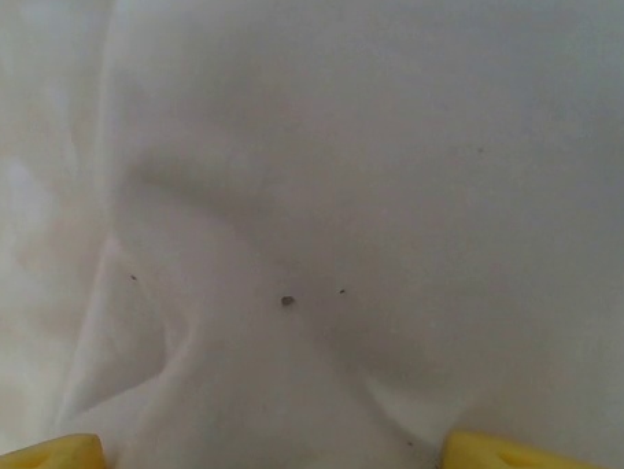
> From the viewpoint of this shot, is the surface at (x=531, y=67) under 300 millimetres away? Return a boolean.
True
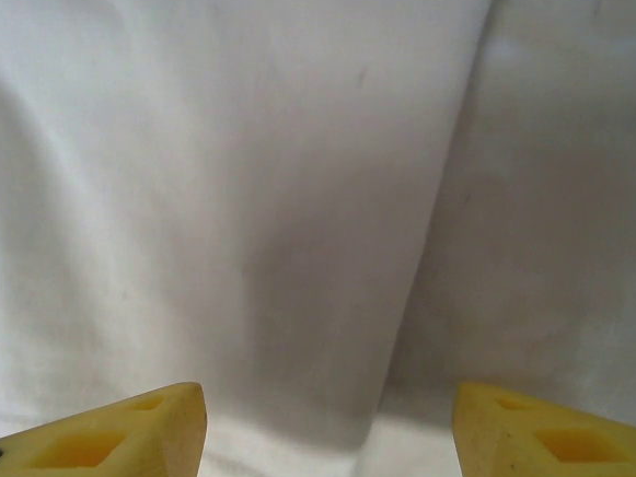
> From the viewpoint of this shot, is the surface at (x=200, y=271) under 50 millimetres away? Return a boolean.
False
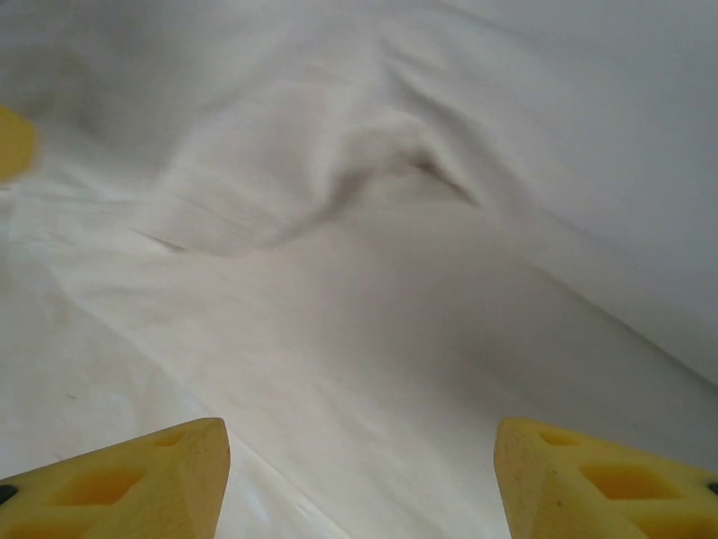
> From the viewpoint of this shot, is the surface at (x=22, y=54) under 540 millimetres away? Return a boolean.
True
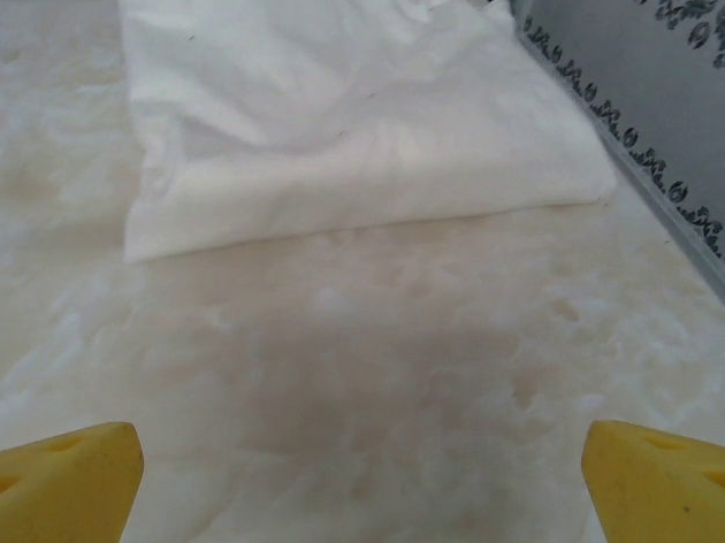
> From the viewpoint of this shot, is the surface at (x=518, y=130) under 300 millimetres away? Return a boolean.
True
